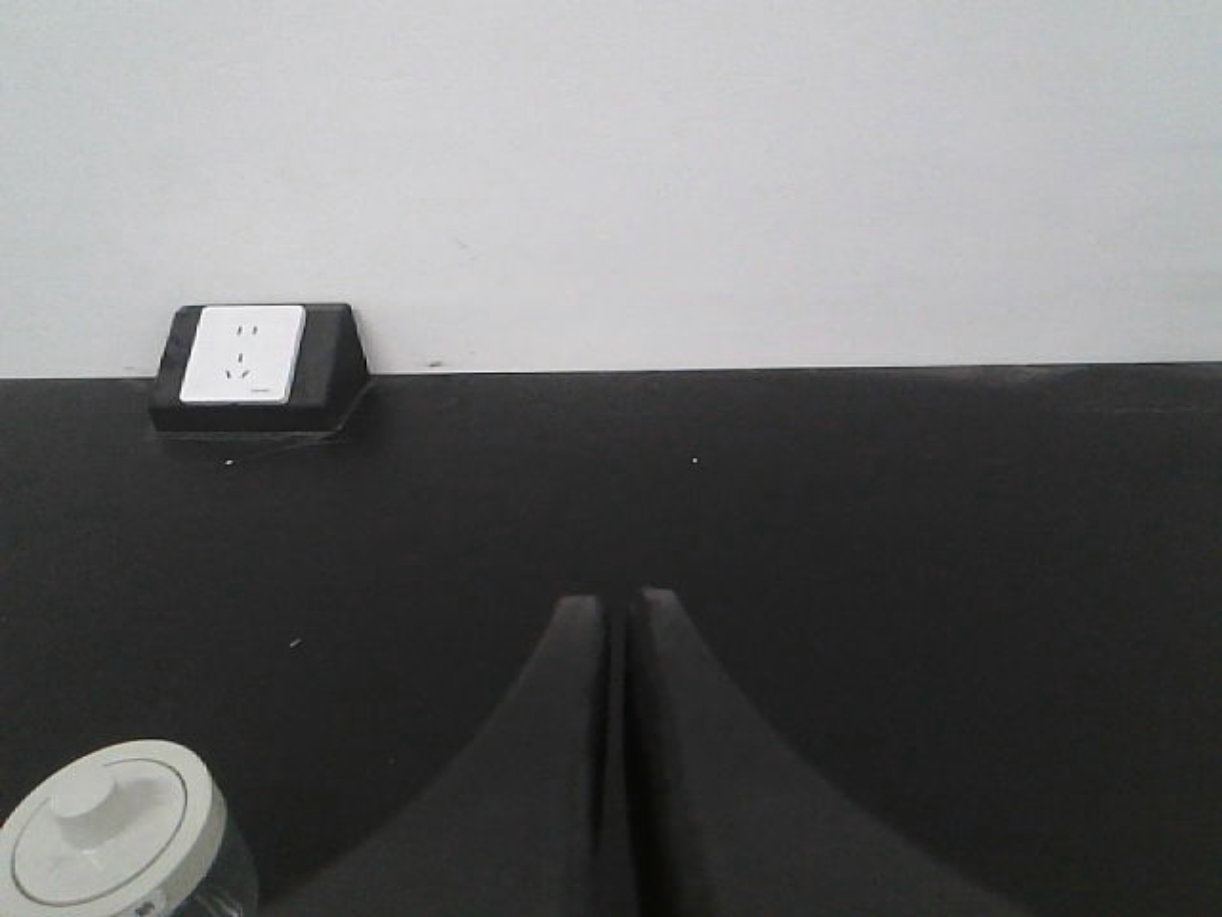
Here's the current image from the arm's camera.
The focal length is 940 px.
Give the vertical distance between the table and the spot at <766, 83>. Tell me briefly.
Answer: Measured up from the table, the spot at <766, 83> is at 0.22 metres.
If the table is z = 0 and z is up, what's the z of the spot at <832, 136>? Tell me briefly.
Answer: Measured up from the table, the spot at <832, 136> is at 0.18 metres.
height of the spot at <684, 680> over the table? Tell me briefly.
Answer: Relative to the table, the height of the spot at <684, 680> is 0.31 metres.
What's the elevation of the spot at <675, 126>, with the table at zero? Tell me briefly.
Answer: Relative to the table, the height of the spot at <675, 126> is 0.19 metres.
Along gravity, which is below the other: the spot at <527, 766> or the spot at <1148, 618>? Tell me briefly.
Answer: Of the spot at <527, 766> and the spot at <1148, 618>, the spot at <1148, 618> is lower.
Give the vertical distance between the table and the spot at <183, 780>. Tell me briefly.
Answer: Relative to the table, the height of the spot at <183, 780> is 0.08 metres.
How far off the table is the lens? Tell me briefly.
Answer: The camera is 0.38 metres above the table.
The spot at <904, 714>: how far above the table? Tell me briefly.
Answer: Relative to the table, the height of the spot at <904, 714> is 0.00 metres.
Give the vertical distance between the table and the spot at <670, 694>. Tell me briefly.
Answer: The spot at <670, 694> is 0.31 metres above the table.
